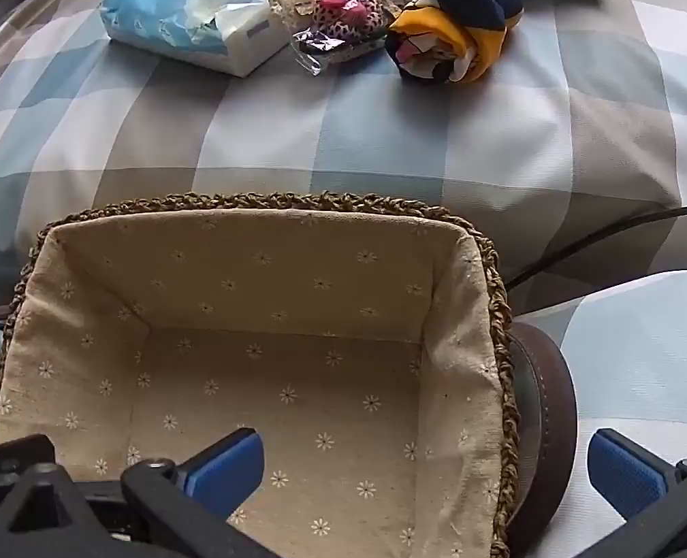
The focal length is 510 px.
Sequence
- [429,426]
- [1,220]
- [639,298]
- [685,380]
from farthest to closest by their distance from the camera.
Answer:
[1,220] → [429,426] → [639,298] → [685,380]

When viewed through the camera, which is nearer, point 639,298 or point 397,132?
point 639,298

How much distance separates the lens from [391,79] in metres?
0.253

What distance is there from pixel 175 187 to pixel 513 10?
0.197 m

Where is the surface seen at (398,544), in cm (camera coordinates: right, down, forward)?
(2.4, 13.2, 22.9)

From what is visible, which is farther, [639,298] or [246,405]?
[246,405]

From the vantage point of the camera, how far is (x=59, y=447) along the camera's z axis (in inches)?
8.93

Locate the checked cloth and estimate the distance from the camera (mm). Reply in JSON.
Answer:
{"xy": [554, 147], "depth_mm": 225}

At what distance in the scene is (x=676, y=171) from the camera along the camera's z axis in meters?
0.214

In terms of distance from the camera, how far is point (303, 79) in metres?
0.262

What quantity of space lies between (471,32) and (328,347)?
0.180 meters

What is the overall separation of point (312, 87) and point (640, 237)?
0.616 ft

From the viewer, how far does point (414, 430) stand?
25.4 cm

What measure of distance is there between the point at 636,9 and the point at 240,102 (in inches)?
10.54

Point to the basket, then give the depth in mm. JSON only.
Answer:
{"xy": [254, 208], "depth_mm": 219}

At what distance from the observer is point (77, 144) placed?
0.897ft

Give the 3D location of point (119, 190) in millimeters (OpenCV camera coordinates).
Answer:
(-123, -48, 255)

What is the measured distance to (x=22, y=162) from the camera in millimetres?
278

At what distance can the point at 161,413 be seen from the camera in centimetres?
27.6
